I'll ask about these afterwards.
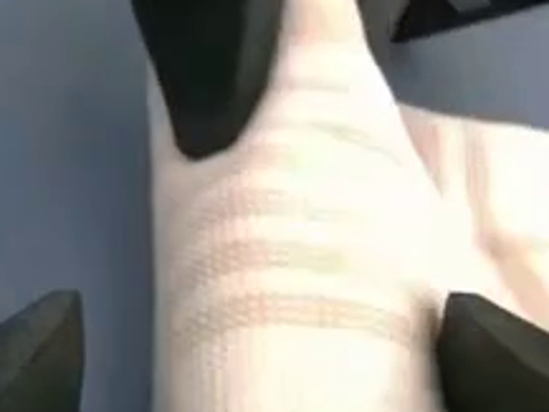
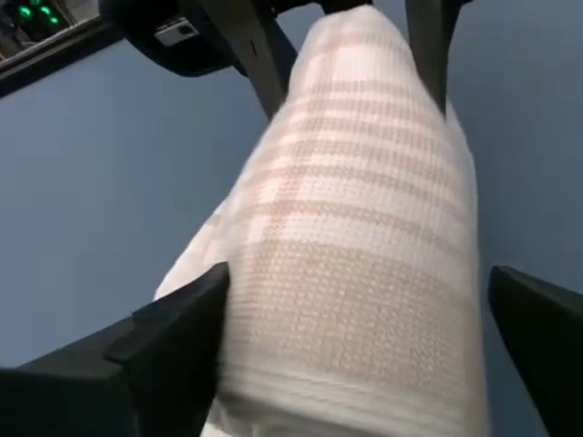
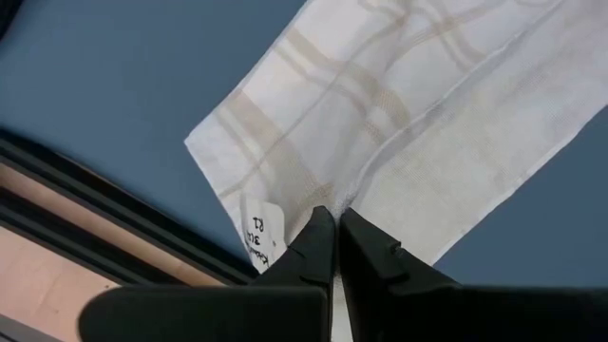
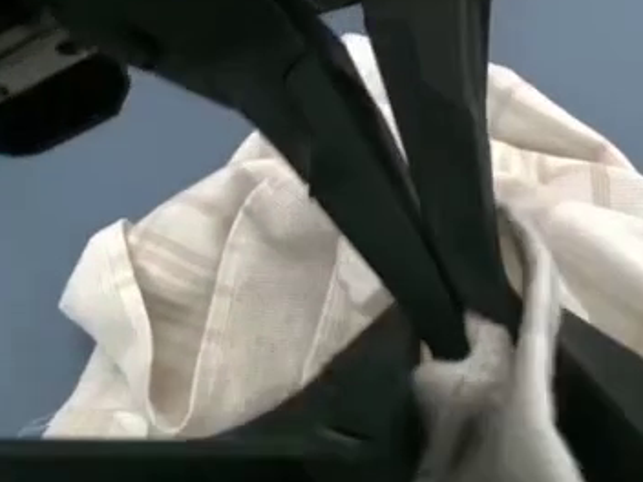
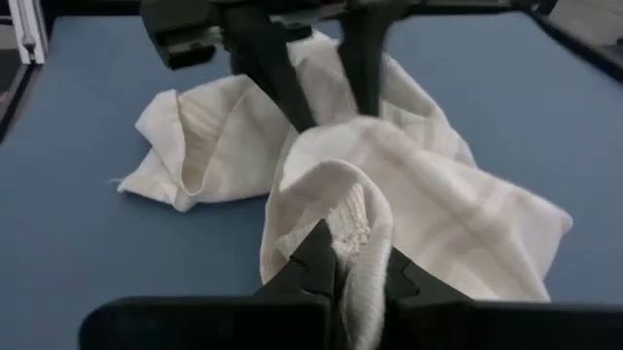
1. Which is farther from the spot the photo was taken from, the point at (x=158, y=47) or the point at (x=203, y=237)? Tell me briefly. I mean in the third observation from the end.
The point at (x=203, y=237) sits farther back.
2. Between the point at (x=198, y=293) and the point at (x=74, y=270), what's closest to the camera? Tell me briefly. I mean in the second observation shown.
Closer: the point at (x=198, y=293)
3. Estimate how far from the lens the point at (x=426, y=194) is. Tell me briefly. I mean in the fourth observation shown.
About 3.3 in from the camera.
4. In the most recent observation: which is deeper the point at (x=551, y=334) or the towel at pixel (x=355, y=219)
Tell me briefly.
It's the towel at pixel (x=355, y=219).
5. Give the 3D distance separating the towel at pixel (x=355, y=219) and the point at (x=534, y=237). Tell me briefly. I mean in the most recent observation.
My estimate is 5.4 in.
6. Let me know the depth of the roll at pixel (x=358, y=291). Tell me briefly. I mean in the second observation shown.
The roll at pixel (x=358, y=291) sits about 3.3 in away.
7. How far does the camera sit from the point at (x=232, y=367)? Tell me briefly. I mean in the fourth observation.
Estimated at 8.6 in.
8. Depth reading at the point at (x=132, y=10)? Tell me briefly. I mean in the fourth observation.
The point at (x=132, y=10) sits about 3.4 in away.
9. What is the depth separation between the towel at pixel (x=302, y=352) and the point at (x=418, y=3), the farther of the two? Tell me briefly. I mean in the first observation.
My estimate is 5.2 in.
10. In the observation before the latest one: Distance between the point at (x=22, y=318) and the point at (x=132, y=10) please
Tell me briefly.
approx 9.7 in
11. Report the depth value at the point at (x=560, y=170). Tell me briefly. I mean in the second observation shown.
About 6.2 in from the camera.
